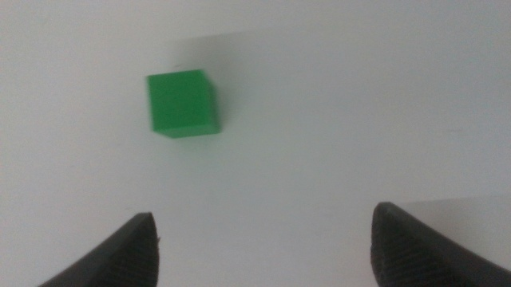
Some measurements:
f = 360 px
From fingertips to the green cube, what's the distance (meters)? Leave out the unit.
Answer:
0.184
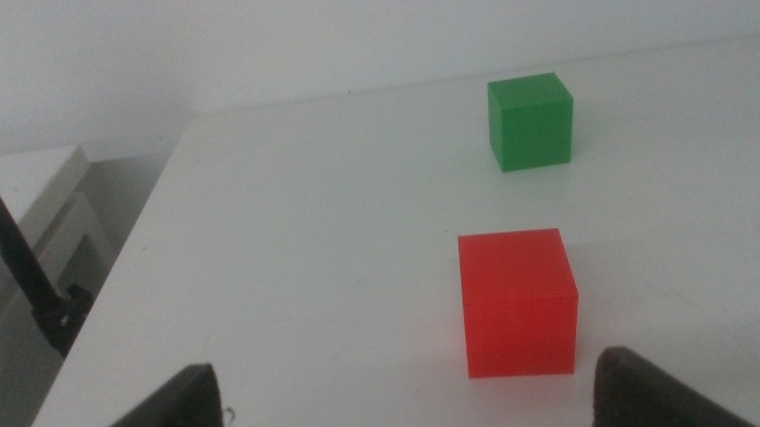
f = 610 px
From fingertips to the green cube at (530, 100), what's the distance (meters)? Leave out the unit.
Answer:
0.345
